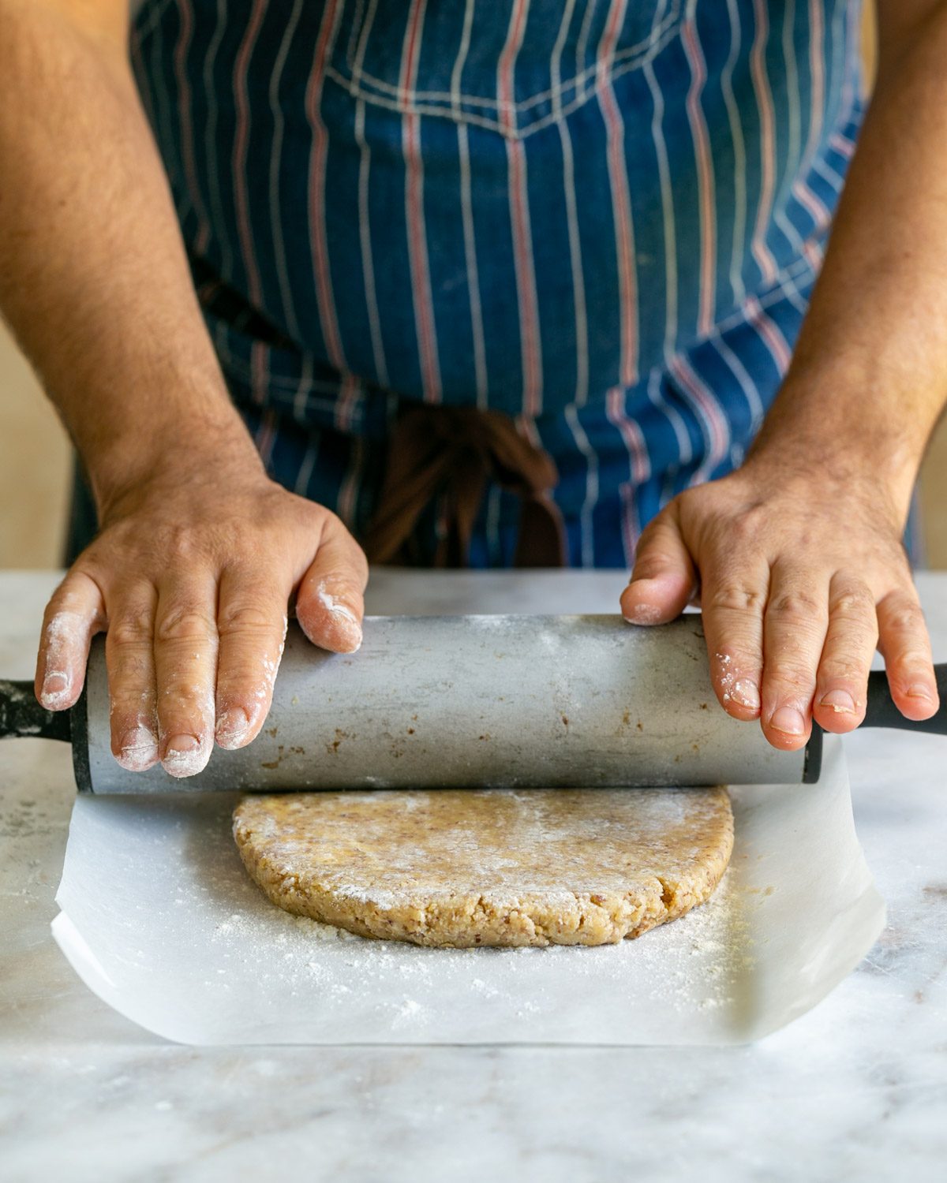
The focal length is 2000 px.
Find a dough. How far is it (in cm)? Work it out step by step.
Location: (489, 863)
Edges: (244, 859), (727, 859)
Apparent size = 727 - 244 = 483 px
Real size: about 17.7 cm
Distance from the camera = focal length * real size / apparent size = 2000 * 17.7 / 483 = 73.3 cm
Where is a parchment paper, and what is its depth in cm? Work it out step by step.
Location: (385, 991)
Edges: (59, 944), (882, 927)
Apparent size = sqrt((882 - 59)^2 + (944 - 927)^2) = 823 px
Real size: about 28.7 cm
Distance from the camera = focal length * real size / apparent size = 2000 * 28.7 / 823 = 69.7 cm
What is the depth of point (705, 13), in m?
0.973
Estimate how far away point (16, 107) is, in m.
0.898
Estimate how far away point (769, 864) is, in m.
0.755
